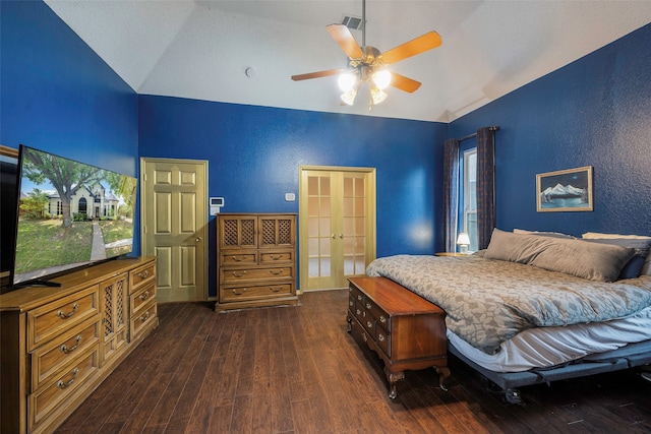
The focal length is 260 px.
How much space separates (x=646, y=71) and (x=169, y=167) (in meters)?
5.51

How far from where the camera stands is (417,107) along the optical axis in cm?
450

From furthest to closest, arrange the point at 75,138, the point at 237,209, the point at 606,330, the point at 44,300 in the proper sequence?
the point at 237,209
the point at 75,138
the point at 606,330
the point at 44,300

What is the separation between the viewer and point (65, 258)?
6.23 feet

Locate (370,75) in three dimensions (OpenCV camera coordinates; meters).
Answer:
(0.40, -1.26, 2.29)

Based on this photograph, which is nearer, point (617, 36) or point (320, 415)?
point (320, 415)

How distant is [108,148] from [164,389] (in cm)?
272

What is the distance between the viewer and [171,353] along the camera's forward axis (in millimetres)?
2406

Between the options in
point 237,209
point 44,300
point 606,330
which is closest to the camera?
point 44,300

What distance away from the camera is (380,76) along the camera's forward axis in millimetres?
2311

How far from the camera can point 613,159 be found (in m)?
2.58

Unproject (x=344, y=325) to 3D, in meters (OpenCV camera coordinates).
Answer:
(0.22, 1.28, 3.00)

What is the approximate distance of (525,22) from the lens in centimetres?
285

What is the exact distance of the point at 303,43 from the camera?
3434 mm

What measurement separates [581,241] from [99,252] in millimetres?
4442

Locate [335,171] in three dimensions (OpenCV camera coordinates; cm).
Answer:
(17, -79, 442)

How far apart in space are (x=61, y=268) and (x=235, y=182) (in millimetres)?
2381

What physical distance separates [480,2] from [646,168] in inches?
94.0

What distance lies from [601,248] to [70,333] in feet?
13.2

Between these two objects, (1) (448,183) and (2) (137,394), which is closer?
(2) (137,394)

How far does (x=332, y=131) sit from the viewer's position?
14.3 feet

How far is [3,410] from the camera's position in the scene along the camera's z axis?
1.33 m
